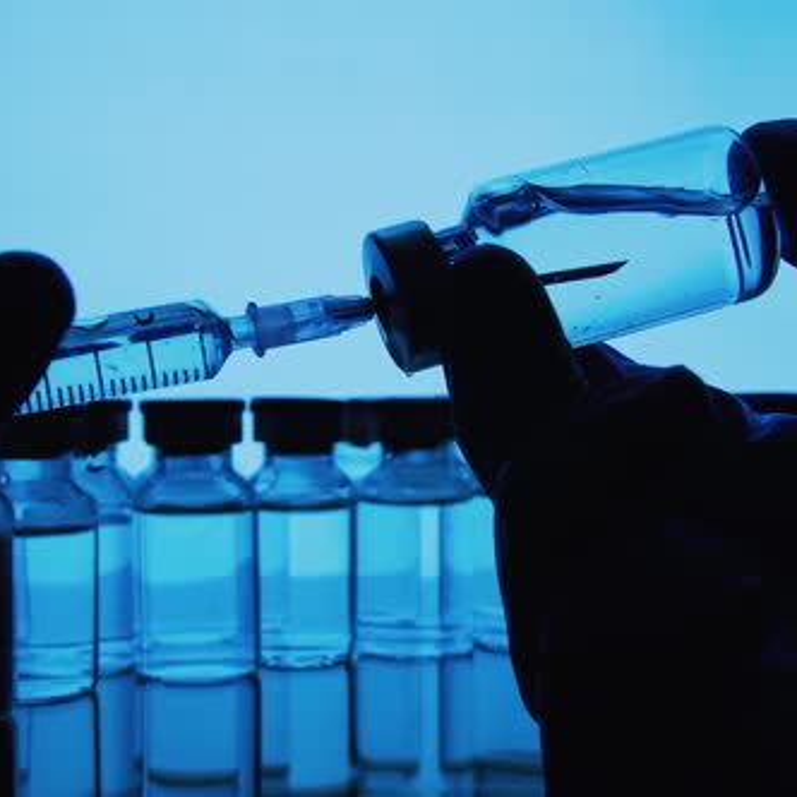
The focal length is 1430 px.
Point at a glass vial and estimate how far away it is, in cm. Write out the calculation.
Pixel: (591, 243)
Edges: (370, 286), (769, 205)
Size in pixels = √((769 − 370)² + (286 − 205)²) = 407 px
Actual size ≈ 5.2 cm
Distance = focal length × actual size ÷ size in pixels = 1430 × 5.2 ÷ 407 = 18.3 cm
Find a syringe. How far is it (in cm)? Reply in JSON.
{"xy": [147, 349], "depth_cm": 18.0}
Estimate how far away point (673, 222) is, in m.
0.183
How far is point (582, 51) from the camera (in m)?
0.255
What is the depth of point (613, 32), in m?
0.256
